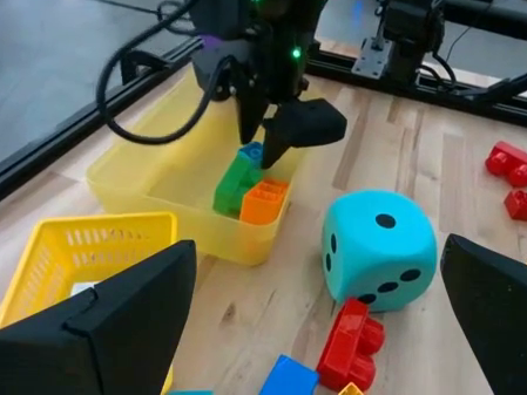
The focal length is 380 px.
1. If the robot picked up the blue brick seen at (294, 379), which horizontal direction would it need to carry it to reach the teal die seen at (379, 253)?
right
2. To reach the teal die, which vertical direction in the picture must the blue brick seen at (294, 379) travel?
up
